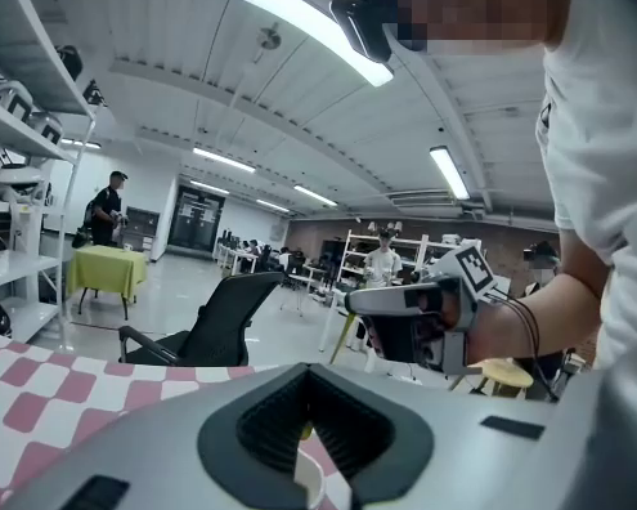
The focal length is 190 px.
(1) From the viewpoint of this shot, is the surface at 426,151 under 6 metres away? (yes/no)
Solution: Yes.
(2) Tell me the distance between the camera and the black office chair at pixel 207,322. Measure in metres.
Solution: 0.53 metres.
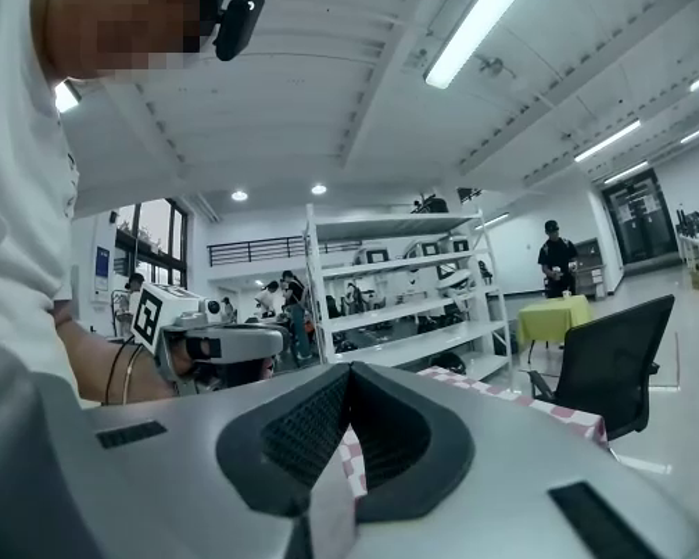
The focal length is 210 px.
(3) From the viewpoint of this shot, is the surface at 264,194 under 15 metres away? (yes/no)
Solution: Yes.
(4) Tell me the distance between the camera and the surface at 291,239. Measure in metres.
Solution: 7.88 metres.
